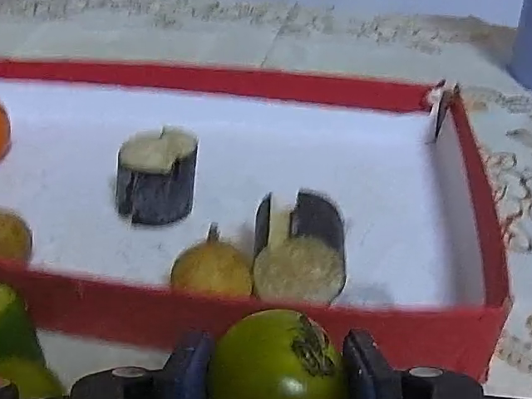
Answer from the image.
- If a cloth is pulled across the picture starting from the right edge, which gets covered first: the round green tomato at pixel [274, 374] or the cut dark stub at pixel [155, 168]?
- The round green tomato
- If the items were listed from top to bottom as they appear in the image, would the round green tomato at pixel [274, 374] come after the cut dark stub at pixel [155, 168]?
- Yes
- Under the convention that brightness falls off with distance from the lens in a depth image, which object shows up more dimly, the cut dark stub at pixel [155, 168] or the round green tomato at pixel [274, 374]?
- The cut dark stub
